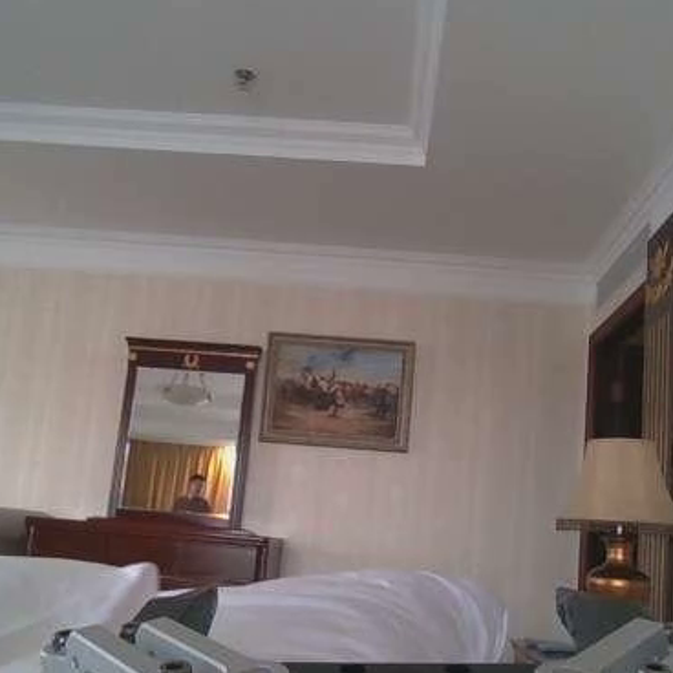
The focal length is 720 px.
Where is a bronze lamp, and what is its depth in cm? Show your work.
Pixel: (620, 503)
Edge pixels: (573, 498), (666, 533)
Apparent size = √((666 - 573)² + (533 - 498)²) = 99 px
Actual size ≈ 30.9 cm
Depth = focal length × actual size / apparent size = 720 × 30.9 / 99 = 224.7 cm
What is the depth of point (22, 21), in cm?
245.8
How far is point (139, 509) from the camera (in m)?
3.67
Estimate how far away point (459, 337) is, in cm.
378.4
